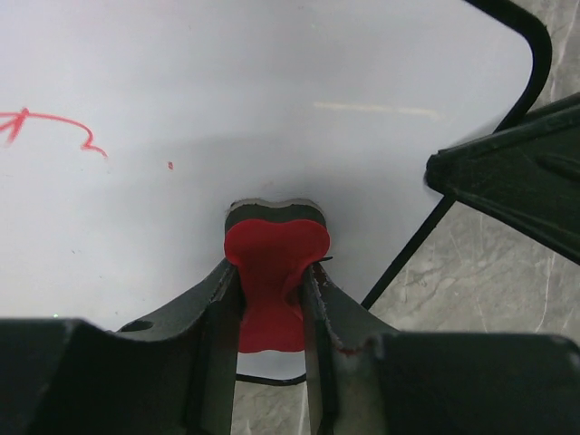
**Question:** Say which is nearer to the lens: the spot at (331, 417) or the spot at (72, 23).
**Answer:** That's the spot at (331, 417).

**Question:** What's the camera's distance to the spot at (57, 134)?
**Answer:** I'd estimate 12cm.

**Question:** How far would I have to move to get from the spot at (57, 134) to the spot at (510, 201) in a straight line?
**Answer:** roughly 16cm

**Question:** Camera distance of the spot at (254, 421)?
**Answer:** Somewhere near 23cm.

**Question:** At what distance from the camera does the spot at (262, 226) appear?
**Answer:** 12cm from the camera.

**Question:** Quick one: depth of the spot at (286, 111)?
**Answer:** Roughly 12cm from the viewpoint.

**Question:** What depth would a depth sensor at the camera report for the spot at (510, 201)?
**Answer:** Approximately 12cm.

